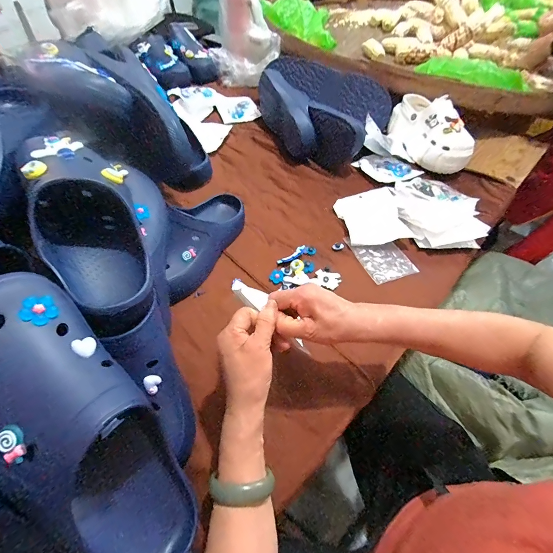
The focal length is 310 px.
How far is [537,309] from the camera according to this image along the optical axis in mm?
894

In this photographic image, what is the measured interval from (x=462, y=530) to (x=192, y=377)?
335mm

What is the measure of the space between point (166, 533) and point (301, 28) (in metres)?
1.32

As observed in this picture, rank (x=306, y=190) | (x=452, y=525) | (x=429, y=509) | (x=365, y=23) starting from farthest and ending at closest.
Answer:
(x=365, y=23) → (x=306, y=190) → (x=429, y=509) → (x=452, y=525)

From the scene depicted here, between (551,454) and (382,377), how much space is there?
0.55 metres

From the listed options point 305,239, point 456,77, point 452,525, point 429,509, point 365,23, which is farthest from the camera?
point 365,23

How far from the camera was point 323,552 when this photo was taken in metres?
0.46

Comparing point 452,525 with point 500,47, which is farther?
point 500,47

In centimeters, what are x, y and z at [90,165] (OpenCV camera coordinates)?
(-22.4, -13.3, 37.4)

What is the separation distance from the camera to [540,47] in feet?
2.85

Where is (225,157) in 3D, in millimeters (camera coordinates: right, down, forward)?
(-123, -289, 752)

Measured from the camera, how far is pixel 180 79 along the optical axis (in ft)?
3.11

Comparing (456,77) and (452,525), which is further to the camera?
(456,77)

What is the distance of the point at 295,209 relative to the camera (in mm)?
656

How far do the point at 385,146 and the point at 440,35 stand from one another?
0.83m

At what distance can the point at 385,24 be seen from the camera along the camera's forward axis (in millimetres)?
1243

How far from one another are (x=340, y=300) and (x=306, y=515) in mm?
368

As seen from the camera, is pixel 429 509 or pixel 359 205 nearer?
pixel 429 509

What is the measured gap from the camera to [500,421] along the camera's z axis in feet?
2.23

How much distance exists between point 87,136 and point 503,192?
0.85 meters

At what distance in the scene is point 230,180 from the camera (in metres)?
0.70

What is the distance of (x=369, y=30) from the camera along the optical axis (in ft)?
4.16

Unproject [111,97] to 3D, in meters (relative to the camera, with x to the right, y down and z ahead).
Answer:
(-0.257, -0.279, 0.484)
